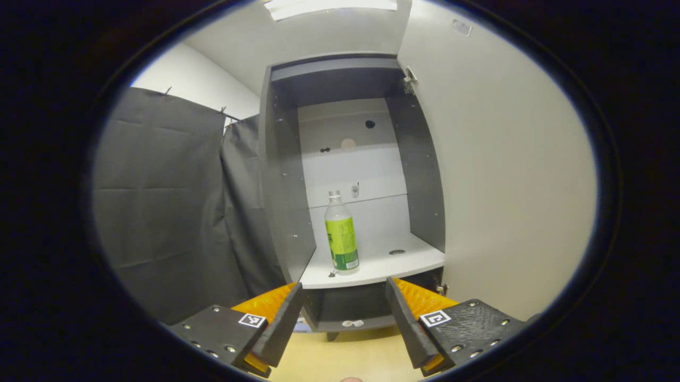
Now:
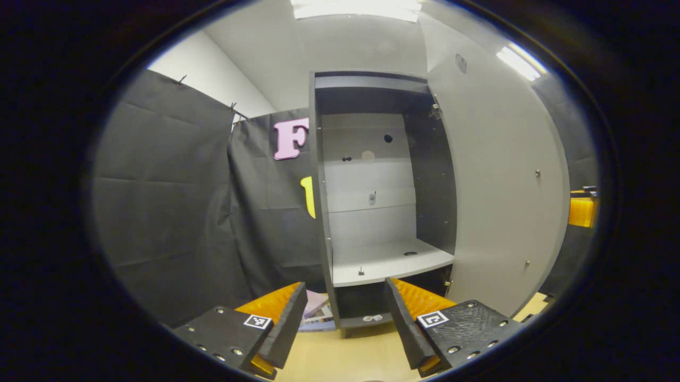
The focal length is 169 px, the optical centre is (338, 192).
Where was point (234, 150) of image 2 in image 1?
[226, 152]
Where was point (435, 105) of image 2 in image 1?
[407, 78]
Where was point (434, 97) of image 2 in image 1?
[406, 69]
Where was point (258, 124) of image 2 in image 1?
[249, 125]
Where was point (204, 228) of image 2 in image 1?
[200, 229]
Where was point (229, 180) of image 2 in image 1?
[223, 181]
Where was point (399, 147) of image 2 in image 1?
[383, 132]
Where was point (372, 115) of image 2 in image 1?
[350, 102]
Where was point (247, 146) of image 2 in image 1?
[239, 148]
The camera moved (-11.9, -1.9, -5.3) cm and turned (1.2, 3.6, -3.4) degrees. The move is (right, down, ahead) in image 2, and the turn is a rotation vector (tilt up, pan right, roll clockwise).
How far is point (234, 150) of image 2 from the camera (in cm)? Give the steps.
Match in image 1: (226, 152)
Lens distortion: too large to triangulate
Depth ≈ 107.1 cm
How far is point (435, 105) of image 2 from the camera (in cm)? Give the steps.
Match in image 1: (407, 78)
Lens distortion: too large to triangulate
Depth ≈ 41.1 cm
